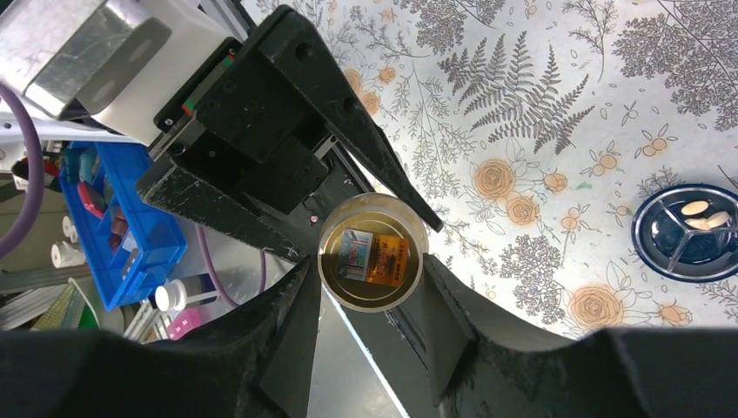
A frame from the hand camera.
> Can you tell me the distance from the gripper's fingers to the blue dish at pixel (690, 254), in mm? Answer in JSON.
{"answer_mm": 280}
